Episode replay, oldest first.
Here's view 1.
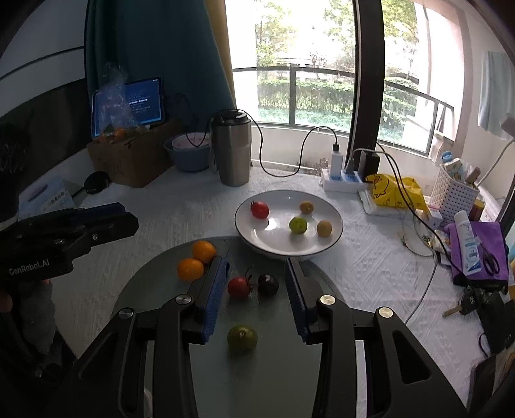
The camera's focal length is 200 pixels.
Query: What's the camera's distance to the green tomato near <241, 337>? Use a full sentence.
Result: Measured from the camera, the green tomato near <241, 337> is 0.166 metres away.
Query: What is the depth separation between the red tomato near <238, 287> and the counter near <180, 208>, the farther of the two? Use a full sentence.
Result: Behind the red tomato near <238, 287>, at a greater camera distance, sits the counter near <180, 208>, by 0.173 metres.
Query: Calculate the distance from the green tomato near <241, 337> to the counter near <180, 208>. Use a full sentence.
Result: The actual distance between the green tomato near <241, 337> and the counter near <180, 208> is close to 0.297 metres.
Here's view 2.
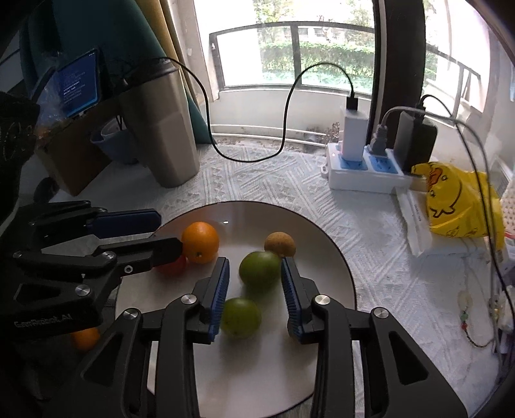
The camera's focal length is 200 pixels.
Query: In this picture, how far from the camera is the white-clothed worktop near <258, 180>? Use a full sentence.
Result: The camera sees the white-clothed worktop near <258, 180> at a depth of 0.246 metres.
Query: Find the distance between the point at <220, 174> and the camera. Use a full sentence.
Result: The distance from the camera to the point at <220, 174> comes out to 0.265 metres.
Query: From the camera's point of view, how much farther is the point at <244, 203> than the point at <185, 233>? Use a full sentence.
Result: With the point at <185, 233> set to zero depth, the point at <244, 203> sits at 0.025 metres.
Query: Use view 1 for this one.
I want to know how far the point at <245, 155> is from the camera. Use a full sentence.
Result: Measured from the camera, the point at <245, 155> is 0.425 metres away.
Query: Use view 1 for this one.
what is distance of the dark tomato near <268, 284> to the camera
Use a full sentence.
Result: From the lens, the dark tomato near <268, 284> is about 0.224 metres away.
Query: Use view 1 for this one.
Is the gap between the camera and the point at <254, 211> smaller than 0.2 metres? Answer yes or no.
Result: no
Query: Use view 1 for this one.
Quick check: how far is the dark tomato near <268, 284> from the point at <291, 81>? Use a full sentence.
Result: A string stretched from the dark tomato near <268, 284> to the point at <291, 81> would measure 1.869 metres.
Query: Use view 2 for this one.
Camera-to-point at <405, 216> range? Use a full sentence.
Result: From where the picture was taken, the point at <405, 216> is about 0.159 metres away.
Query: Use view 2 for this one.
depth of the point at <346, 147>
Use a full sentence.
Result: The camera is separated from the point at <346, 147> by 0.204 metres.
